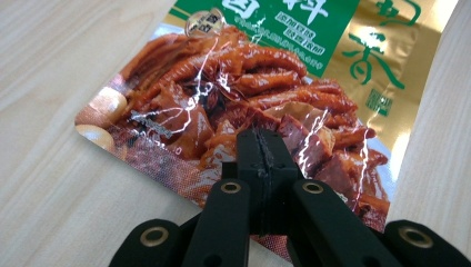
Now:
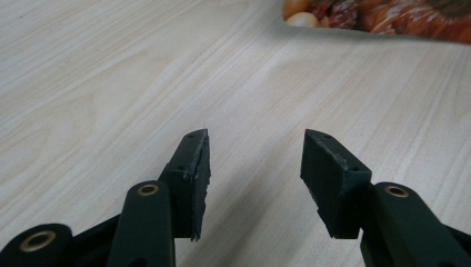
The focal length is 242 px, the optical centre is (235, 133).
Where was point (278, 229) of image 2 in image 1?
out of view
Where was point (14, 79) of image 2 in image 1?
out of view
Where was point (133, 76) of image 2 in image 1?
[20, 127]
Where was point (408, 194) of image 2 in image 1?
on the gripper
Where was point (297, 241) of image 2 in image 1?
out of view
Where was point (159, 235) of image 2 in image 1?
on the gripper
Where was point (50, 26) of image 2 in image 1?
out of view
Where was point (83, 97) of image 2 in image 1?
out of view
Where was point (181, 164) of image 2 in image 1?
on the gripper
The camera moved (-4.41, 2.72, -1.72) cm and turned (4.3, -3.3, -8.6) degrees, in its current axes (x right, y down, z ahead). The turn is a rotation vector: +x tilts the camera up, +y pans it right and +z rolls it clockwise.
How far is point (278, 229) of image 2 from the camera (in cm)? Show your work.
Same point in image 1: out of view, so can't triangulate
Estimated depth ~ 12.5 cm
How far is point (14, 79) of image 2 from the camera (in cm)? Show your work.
Same point in image 1: out of view, so can't triangulate
Estimated depth ~ 15.2 cm
